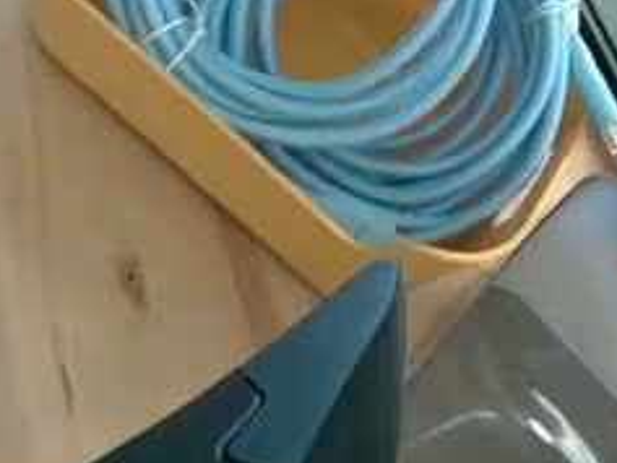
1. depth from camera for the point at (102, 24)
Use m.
Approximately 0.283 m.
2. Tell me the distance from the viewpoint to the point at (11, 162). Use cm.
Approximately 30.6 cm.
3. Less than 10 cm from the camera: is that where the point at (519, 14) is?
No.
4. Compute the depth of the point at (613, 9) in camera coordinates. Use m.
Approximately 2.049 m.
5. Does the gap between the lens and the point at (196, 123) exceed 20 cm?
Yes.
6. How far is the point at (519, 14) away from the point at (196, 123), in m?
Approximately 0.120 m.
